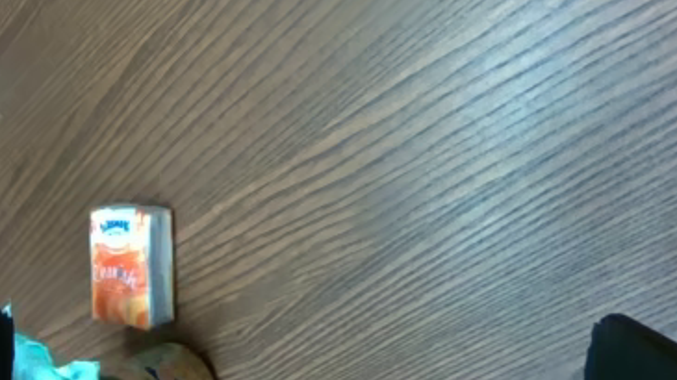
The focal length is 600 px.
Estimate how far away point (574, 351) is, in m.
0.281
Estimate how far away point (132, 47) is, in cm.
41.1
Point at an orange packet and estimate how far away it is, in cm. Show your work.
Position in the image: (128, 227)
Endpoints: (129, 205), (133, 324)
Size in pixels = sqrt((133 - 129)**2 + (324 - 205)**2) = 119 px
True size ~ 7.6 cm
Depth = focal length * true size / size in pixels = 600 * 7.6 / 119 = 38.3 cm
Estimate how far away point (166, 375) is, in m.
0.361
